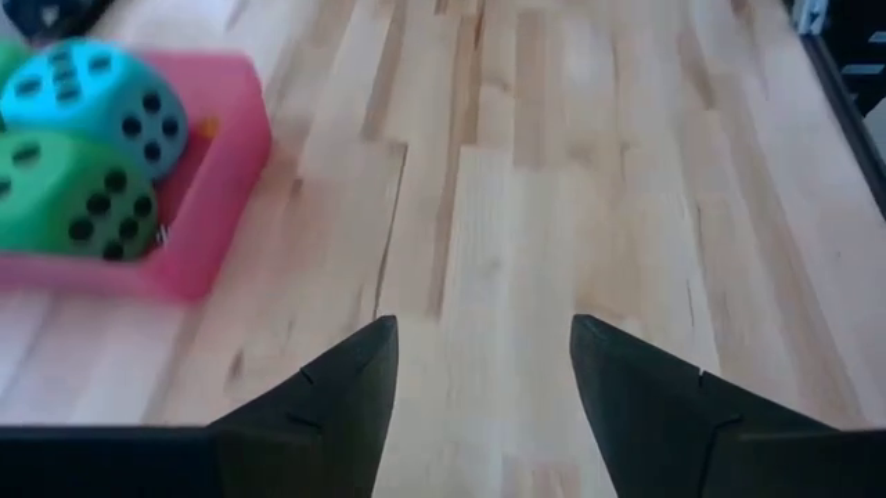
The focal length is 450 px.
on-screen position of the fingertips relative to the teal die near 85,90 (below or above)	Below.
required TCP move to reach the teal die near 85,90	Left: 10.0 inches, up: 2.2 inches, forward: 8.7 inches.
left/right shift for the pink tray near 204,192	Left: 6.6 inches.
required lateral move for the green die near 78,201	Left.
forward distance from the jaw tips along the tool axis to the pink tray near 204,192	7.3 inches.
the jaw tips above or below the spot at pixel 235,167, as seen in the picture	Below.
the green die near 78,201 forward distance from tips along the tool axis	6.5 inches.
